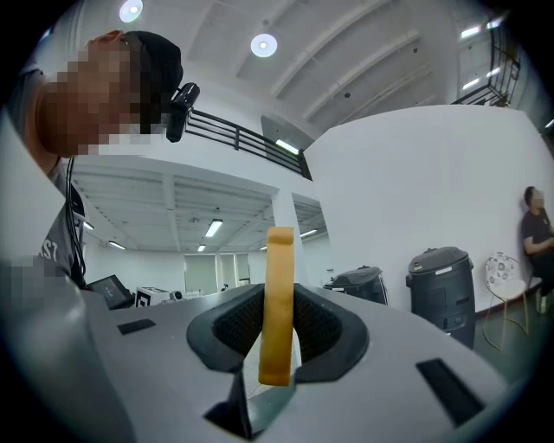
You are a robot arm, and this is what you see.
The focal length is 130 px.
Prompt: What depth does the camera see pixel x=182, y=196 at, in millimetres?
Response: 1839 millimetres

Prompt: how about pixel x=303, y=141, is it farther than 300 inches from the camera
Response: No

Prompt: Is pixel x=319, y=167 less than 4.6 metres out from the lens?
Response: Yes

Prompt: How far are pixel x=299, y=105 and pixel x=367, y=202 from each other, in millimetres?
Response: 4344 millimetres

